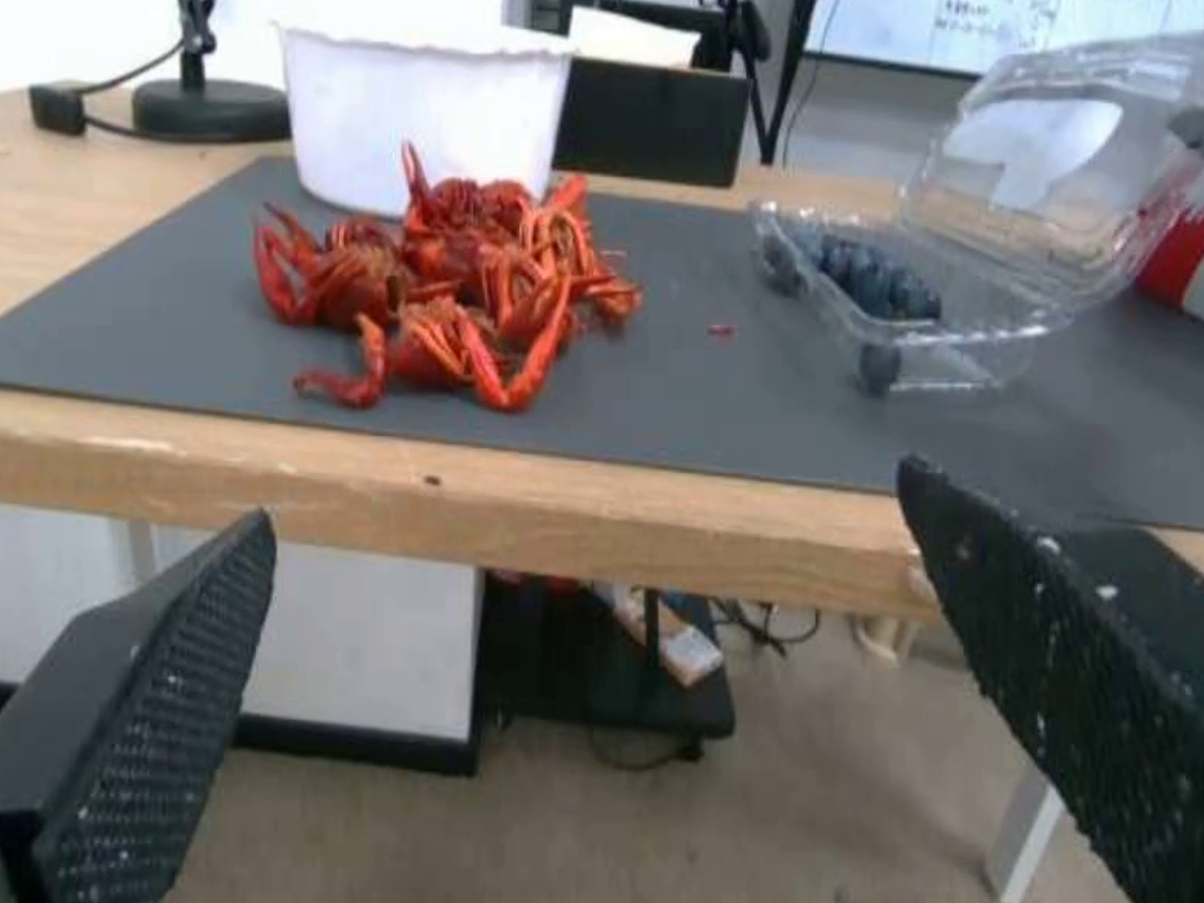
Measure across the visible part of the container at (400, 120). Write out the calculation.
Real size: about 18.5 cm
Edges: (292, 120), (558, 120)
Size in the image = 558 - 292 = 266 px
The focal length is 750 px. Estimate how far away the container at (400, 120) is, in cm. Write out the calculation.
Distance from the camera = focal length * real size / size in the image = 750 * 18.5 / 266 = 52.2 cm
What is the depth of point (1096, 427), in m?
0.342
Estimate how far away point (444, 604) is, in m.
1.095
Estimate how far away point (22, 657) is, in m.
1.183
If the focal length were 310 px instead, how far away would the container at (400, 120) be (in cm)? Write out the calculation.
Distance from the camera = focal length * real size / size in the image = 310 * 18.5 / 266 = 21.6 cm
